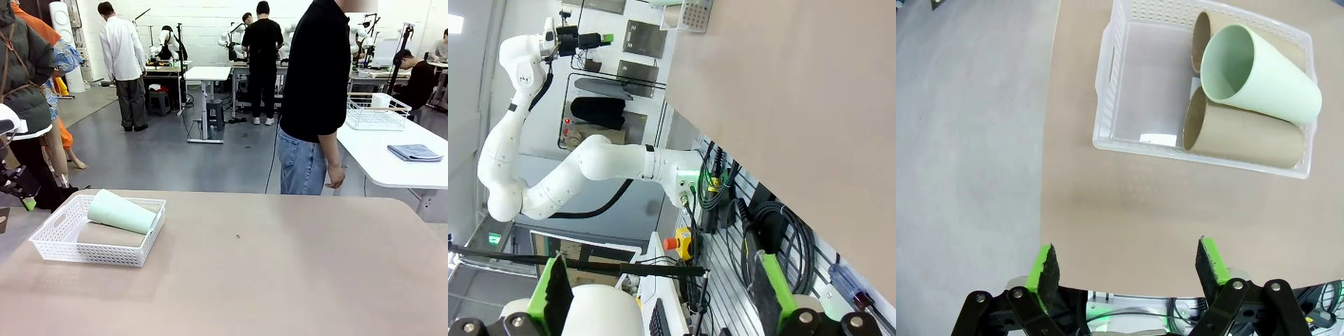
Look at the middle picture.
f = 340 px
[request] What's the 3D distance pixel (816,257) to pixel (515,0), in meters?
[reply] About 4.300 m apart.
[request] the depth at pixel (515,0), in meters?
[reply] 3.553 m from the camera.
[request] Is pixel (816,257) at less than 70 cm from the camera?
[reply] yep
